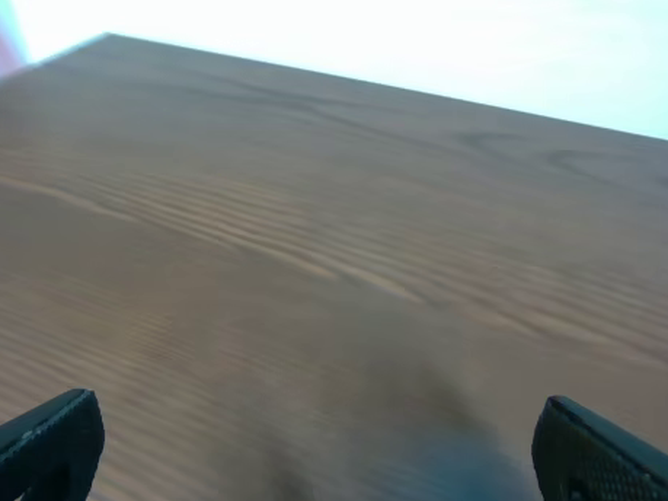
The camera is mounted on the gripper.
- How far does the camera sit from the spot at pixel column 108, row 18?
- Approximately 66.8 centimetres.
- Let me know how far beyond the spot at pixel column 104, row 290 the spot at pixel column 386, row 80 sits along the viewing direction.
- Approximately 30.0 centimetres.
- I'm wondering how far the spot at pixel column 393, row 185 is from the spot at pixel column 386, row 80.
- Approximately 24.1 centimetres.
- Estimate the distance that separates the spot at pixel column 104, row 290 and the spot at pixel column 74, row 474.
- Approximately 24.3 centimetres.
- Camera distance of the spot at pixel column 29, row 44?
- Approximately 74.0 centimetres.
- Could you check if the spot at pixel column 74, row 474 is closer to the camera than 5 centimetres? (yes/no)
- No.
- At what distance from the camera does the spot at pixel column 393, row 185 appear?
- Approximately 42.4 centimetres.
